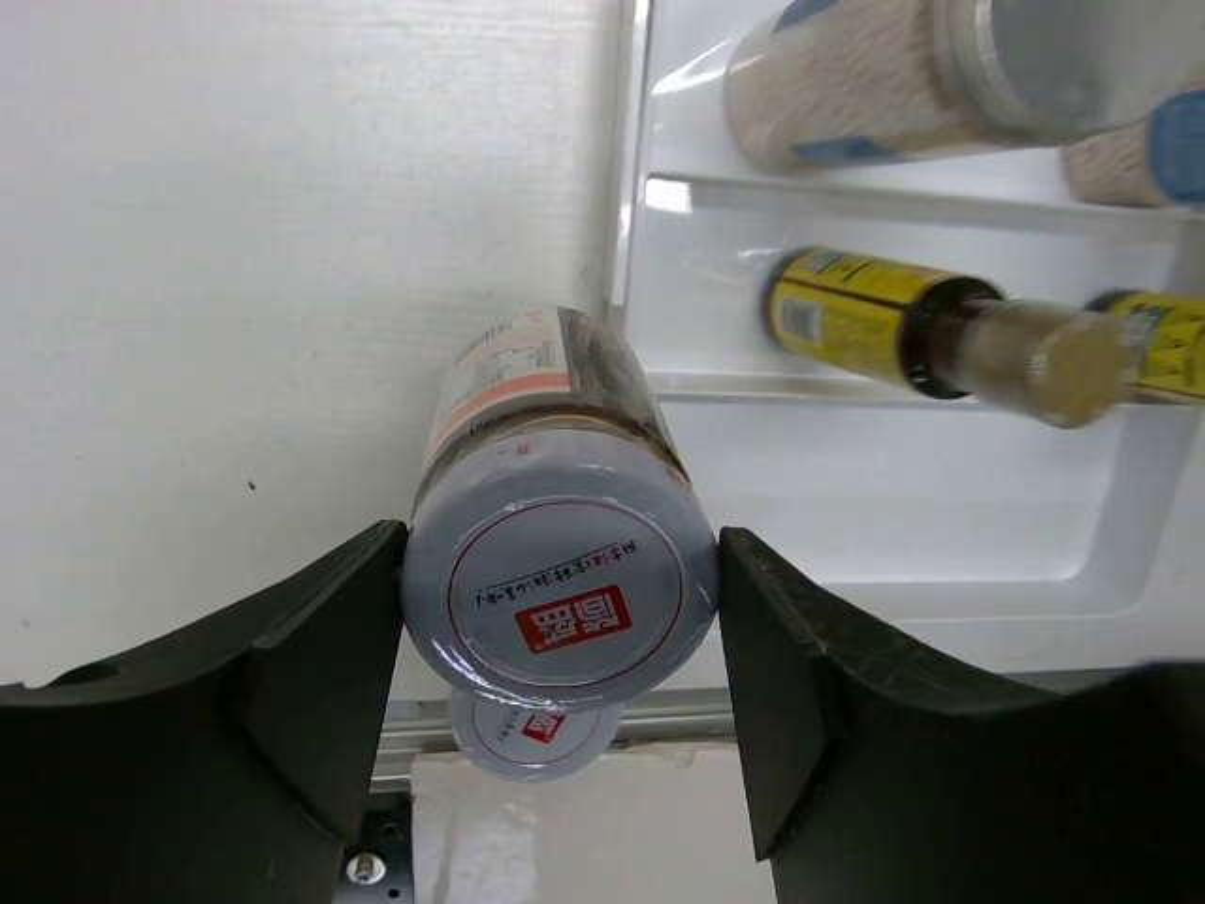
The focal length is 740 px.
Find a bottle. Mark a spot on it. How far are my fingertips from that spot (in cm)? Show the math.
Where the fingertips would meet: pixel (561, 542), depth ≈ 14.9 cm
Bottle: pixel (938, 334), depth ≈ 20.5 cm
Forward = object depth − fingertip depth = 20.5 − 14.9 = 5.6 cm
Right of the fingertips ≈ 10.3 cm
Down from the fingertips ≈ -5.2 cm
Distance = √(forward² + right² + down²) = √(5.6² + 10.3² + (-5.2)²) = 12.8 cm
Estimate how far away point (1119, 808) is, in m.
0.040
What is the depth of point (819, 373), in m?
0.326
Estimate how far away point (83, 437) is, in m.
0.296
